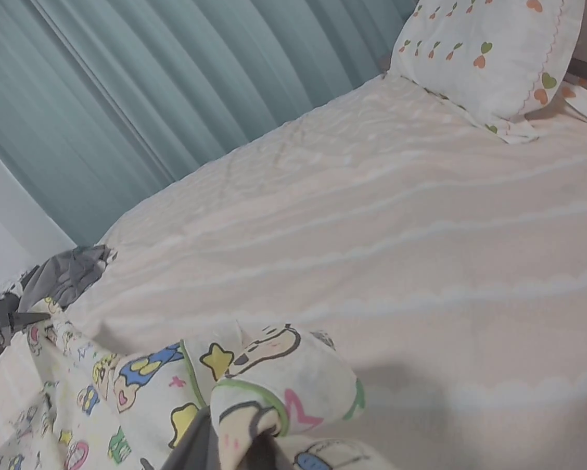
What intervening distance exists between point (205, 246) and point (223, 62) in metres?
1.164

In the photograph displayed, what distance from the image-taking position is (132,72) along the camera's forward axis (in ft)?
3.984

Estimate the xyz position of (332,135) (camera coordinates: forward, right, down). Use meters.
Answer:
(0.614, 0.093, -0.223)

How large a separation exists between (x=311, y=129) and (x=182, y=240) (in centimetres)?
48.1

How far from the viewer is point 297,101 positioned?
1301mm

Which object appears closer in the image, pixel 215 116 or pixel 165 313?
pixel 165 313

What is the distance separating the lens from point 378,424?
0.143 m

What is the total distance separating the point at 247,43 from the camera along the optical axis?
45.04 inches

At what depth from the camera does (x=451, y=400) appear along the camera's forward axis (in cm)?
13.8

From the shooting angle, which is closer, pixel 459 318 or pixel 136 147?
pixel 459 318

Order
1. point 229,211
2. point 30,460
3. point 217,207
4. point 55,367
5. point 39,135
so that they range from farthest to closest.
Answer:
point 39,135 > point 217,207 > point 229,211 > point 55,367 > point 30,460

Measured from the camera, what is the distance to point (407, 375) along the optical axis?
0.163 meters

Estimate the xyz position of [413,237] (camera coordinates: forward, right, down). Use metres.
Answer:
(0.261, 0.117, 0.001)

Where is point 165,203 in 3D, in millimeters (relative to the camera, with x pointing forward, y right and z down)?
(1010, -510, -137)

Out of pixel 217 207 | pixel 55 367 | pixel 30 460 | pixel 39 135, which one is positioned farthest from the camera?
pixel 39 135

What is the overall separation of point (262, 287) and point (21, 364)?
80.2 cm

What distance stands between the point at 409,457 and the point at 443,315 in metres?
0.099

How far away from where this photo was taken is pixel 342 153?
500 millimetres

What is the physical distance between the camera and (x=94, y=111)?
134.2 centimetres

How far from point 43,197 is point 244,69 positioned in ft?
7.221

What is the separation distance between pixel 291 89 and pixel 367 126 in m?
0.879

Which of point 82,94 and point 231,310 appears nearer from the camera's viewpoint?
point 231,310

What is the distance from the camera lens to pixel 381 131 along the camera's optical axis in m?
0.499
